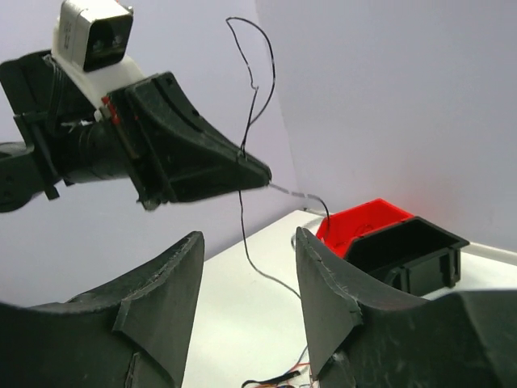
Camera-to-adjoining black bin located at (421, 267) range? Tell me briefly.

Close to 0.486 metres.

What lateral correction lines the TCP up with the adjoining black bin located at (421, 267)? Tell me briefly.

I'd say 0.253 metres right.

